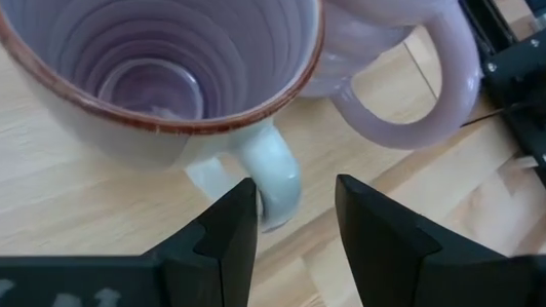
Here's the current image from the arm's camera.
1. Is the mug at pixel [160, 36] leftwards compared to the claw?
yes
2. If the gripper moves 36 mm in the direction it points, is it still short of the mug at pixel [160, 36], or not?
yes
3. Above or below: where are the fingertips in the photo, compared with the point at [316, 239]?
above
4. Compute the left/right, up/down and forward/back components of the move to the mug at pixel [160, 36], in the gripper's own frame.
57 mm to the left, 45 mm up, 56 mm forward
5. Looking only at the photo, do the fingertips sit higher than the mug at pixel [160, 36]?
no
